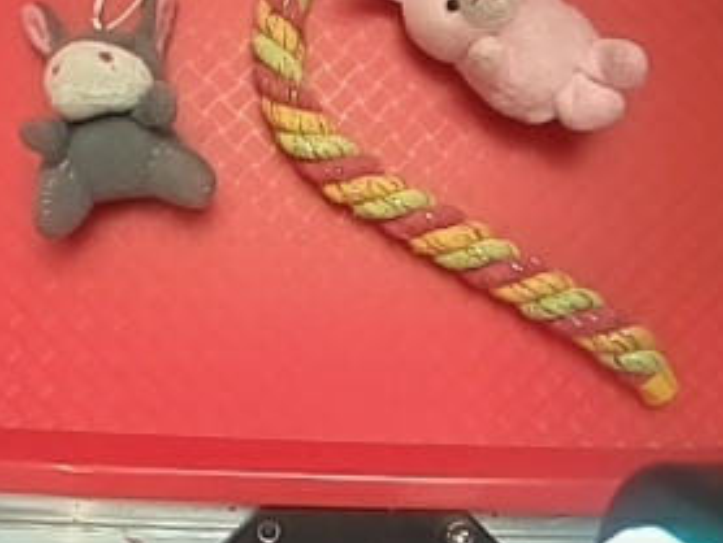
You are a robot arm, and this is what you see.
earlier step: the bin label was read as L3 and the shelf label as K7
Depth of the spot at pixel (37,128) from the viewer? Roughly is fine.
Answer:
The depth is 10 inches.
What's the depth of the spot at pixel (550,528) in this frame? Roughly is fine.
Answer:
I'd say 11 inches.
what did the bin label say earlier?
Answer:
L3
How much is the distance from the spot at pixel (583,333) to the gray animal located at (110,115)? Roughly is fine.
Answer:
roughly 7 inches
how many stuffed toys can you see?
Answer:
two
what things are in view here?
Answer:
a gray plush animal, a pink plush animal, a twisted multicolored rope-like thing, a red tray
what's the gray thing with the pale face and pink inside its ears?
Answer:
a plush toy animal, maybe a donkey
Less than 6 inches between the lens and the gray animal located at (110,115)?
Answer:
no
